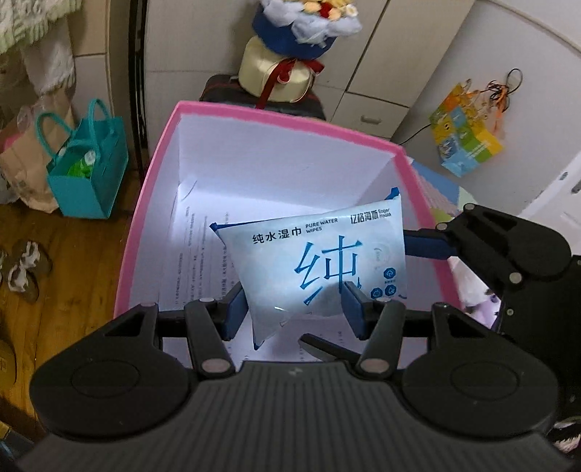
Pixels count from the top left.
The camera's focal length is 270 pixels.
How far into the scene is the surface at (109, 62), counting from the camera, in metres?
Around 0.652 m

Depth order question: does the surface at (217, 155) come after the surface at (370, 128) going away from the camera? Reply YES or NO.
NO

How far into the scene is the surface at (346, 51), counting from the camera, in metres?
Around 0.764 m

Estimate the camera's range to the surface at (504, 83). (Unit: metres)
Around 0.591 m

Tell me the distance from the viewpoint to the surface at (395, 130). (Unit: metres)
Around 1.139 m

